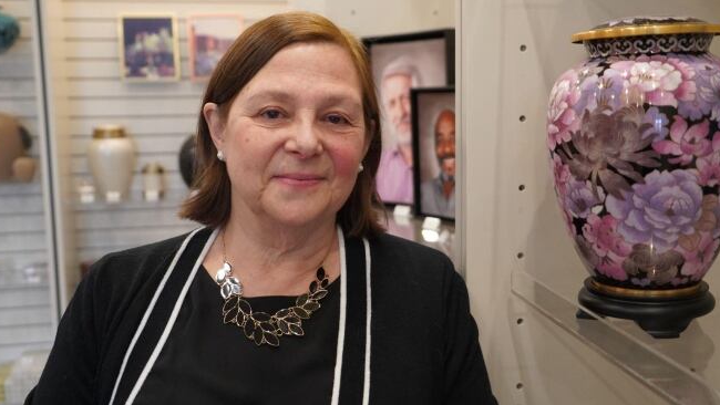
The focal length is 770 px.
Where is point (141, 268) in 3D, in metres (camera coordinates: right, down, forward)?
(-0.38, 0.12, 1.37)

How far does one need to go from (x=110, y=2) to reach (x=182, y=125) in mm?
577

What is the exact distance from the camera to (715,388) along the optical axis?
2.77ft

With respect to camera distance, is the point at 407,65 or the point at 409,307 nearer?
the point at 409,307

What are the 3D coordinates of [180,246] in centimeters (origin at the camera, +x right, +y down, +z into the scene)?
(-33, 8, 141)

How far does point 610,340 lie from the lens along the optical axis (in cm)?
103

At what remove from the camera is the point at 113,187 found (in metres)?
3.15

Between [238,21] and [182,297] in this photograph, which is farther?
[238,21]

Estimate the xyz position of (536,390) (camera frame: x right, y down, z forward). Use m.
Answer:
(0.32, 0.34, 1.37)

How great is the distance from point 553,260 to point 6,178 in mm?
2509

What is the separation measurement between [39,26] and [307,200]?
2166 millimetres

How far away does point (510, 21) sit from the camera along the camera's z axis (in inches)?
50.8

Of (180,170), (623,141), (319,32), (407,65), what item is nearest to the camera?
(623,141)

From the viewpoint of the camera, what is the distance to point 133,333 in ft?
4.27

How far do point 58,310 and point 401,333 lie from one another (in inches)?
84.8

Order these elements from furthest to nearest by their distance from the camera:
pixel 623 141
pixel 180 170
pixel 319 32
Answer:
pixel 180 170, pixel 319 32, pixel 623 141

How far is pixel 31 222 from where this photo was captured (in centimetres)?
326

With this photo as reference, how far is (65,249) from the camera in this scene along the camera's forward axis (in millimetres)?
3035

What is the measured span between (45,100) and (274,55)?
2.02 m

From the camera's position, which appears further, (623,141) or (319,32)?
(319,32)

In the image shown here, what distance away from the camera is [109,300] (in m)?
1.35

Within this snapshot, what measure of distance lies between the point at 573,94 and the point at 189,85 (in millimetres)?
2568

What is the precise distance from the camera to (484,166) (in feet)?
4.31
